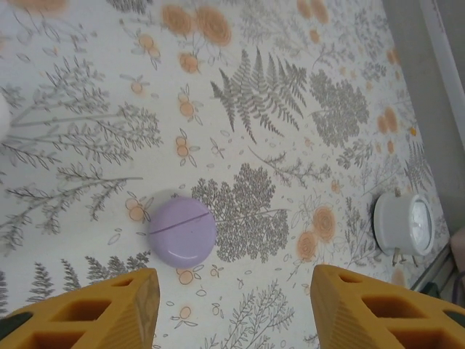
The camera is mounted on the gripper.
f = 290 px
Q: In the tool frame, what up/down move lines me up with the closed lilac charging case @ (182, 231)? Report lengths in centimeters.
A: Move the gripper 4.6 cm down.
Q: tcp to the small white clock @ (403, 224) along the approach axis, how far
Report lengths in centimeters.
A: 22.6 cm from the fingertips.
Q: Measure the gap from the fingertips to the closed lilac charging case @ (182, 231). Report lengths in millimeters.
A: roughly 105 mm
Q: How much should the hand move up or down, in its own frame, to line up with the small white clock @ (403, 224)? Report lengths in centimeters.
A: It's 13.6 cm down in the gripper's frame.
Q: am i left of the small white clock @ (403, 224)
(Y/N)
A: Y
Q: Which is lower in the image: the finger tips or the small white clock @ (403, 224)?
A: The finger tips are lower in the image.
